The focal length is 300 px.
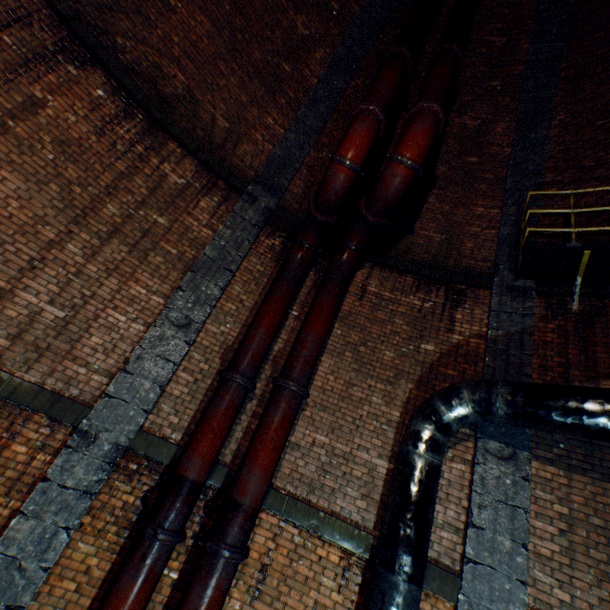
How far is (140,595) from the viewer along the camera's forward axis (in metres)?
3.50

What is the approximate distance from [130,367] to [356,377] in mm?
3709

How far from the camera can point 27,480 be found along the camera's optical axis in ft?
12.8

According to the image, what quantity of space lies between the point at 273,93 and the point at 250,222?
346cm

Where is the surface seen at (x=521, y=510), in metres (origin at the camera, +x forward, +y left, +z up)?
(4.00, -2.85, -2.70)

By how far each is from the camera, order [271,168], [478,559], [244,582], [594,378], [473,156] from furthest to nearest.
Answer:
[473,156] → [271,168] → [594,378] → [244,582] → [478,559]

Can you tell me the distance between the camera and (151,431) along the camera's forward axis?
460 centimetres

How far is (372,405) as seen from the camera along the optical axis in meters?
5.28

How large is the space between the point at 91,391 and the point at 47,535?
171 centimetres

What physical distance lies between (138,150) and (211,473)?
562 cm

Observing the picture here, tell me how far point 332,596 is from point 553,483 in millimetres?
3369

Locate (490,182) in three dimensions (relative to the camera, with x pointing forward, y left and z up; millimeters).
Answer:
(7141, -4340, 2867)

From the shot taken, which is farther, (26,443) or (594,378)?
(594,378)

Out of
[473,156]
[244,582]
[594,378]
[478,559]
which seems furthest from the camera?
[473,156]

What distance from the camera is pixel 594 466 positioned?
4121 millimetres

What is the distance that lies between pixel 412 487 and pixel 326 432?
1503 mm

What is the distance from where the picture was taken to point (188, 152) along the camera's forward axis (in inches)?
240

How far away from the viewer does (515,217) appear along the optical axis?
21.4 feet

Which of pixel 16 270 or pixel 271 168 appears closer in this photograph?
pixel 16 270

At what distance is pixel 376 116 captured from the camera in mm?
4695

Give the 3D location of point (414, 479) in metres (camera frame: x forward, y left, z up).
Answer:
(4.12, -1.47, -2.36)

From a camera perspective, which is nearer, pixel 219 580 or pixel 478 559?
pixel 219 580

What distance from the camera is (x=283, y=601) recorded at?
4055mm
